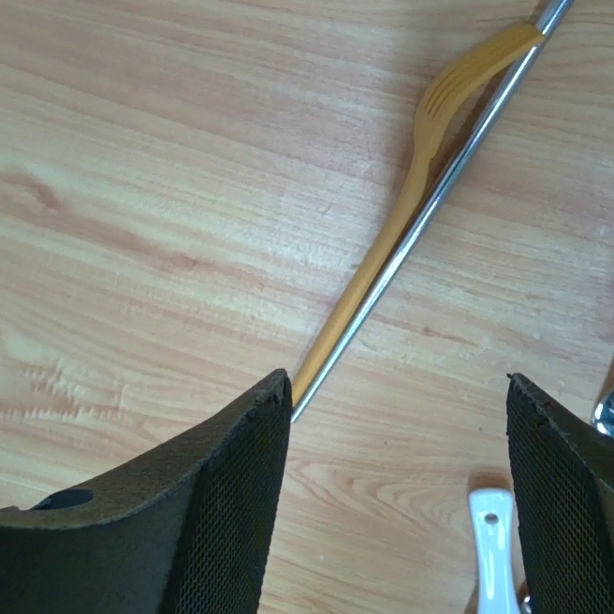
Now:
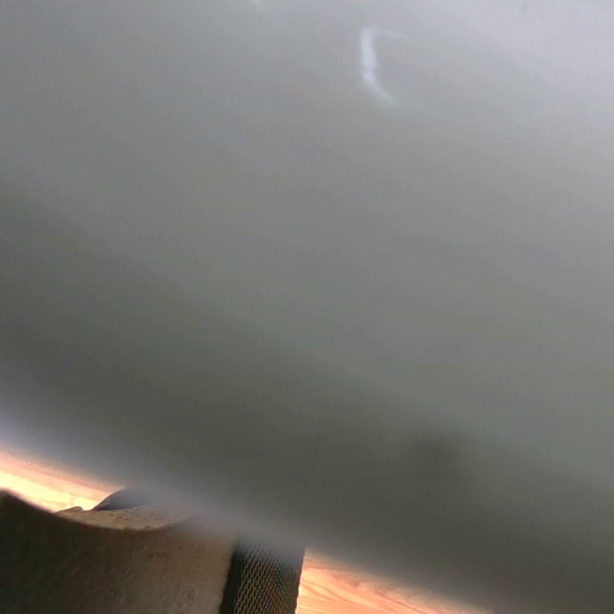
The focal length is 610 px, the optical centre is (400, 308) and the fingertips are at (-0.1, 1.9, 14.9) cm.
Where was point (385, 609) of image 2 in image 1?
[374, 514]
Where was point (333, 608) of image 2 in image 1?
[329, 515]
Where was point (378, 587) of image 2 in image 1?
[370, 485]
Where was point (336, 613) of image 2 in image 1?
[331, 521]
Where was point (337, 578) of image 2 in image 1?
[335, 475]
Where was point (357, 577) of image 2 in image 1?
[353, 474]
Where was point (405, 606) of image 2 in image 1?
[393, 510]
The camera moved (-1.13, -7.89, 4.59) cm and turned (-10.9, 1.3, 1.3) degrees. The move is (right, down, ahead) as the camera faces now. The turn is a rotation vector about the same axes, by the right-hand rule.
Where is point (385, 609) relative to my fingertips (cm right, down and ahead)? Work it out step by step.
Same point in image 1: (374, 514)
Lens distortion: small
Corrected for the turn = (374, 514) rotated by (10.9, -1.3, -1.3) degrees = (365, 392)
Parallax in y = 392 − 609 = -217 px
Pixels from centre = 392 − 308 = 84 px
Depth = (focal length × move down − pixels from centre × move ahead) ÷ parallax = (610 × (-7.89) − 84 × 4.59) ÷ (-217) = (-4812.9 − 385.56) ÷ (-217) = -5198.46 ÷ (-217) = 24.0 cm
Right of the camera = (x − centre x) × depth ÷ focal length = (385 − 400) × 24.0 ÷ 610 = -0.6 cm
Down from the camera = (y − centre y) × depth ÷ focal length = (609 − 308) × 24.0 ÷ 610 = 11.8 cm
Offset = (right, down, depth) − fingertips = (-0.6, 11.8, 24.0) − (-0.1, 1.9, 14.9) = (-0.5, 9.9, 9.1) cm
Between the fingers? no
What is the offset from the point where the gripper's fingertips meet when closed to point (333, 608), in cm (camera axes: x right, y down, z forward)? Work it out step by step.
Same point in image 1: (329, 515)
Lens distortion: small
Corrected for the turn = (329, 515) rotated by (10.9, -1.3, -1.3) degrees = (322, 394)
Parallax in y = 394 − 608 = -214 px
Pixels from centre = 394 − 308 = 86 px
Depth = (focal length × move down − pixels from centre × move ahead) ÷ parallax = (610 × (-7.89) − 86 × 4.59) ÷ (-214) = (-4812.9 − 394.74) ÷ (-214) = -5207.64 ÷ (-214) = 24.3 cm
Right of the camera ≈ -2.7 cm
Down from the camera ≈ 12.1 cm
Offset = (right, down, depth) − fingertips = (-2.7, 12.1, 24.3) − (-0.1, 1.9, 14.9) = (-2.6, 10.2, 9.4) cm
Between the fingers? no
